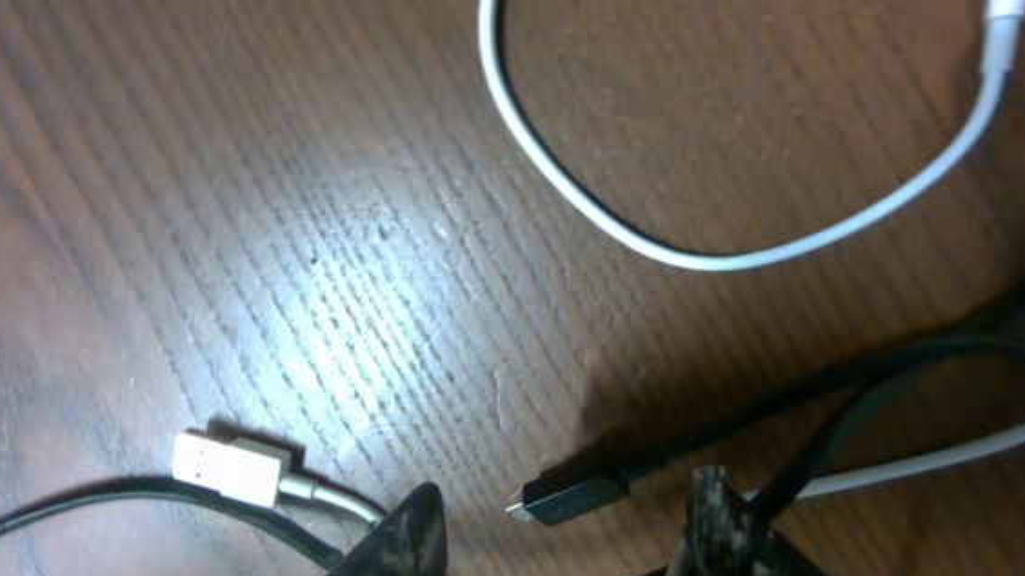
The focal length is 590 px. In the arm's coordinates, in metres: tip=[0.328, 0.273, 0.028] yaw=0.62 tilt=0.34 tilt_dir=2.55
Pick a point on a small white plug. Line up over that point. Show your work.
Small white plug: pixel (237, 466)
Going straight down, the gripper lands at: (572, 466)
Error right in the image ≈ -0.084 m
Error up in the image ≈ -0.006 m
Image right, in the arm's axes = (cos(yaw), sin(yaw)) = (cos(0.62), sin(0.62)) = (0.814, 0.581)
Image up, in the arm's axes = (-sin(yaw), cos(yaw)) = (-0.581, 0.814)
Move = error right × image right + error up × image up = -0.084 × (0.814, 0.581) + (-0.006) × (-0.581, 0.814) = (-0.065, -0.054) m
Target = tip + move = (0.328, 0.273) + (-0.065, -0.054) = (0.263, 0.219) m
Distance to move = √((-0.065)² + (-0.054)²) = 0.085 m
Lined up to begin with (within 0.02 m)? 0.085 ≥ 0.02, so no
